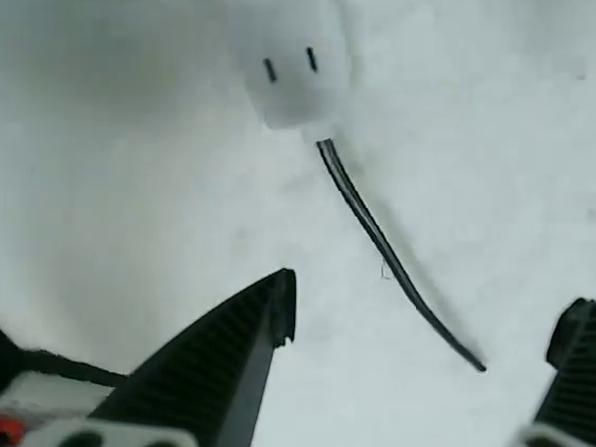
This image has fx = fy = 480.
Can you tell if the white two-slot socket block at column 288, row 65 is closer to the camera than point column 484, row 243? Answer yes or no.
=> yes
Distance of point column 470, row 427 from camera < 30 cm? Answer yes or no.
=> yes
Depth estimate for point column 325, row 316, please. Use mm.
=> about 204 mm
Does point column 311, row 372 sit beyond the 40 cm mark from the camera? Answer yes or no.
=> no
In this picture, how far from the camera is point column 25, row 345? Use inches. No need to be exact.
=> about 9 in
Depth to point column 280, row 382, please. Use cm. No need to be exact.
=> about 23 cm
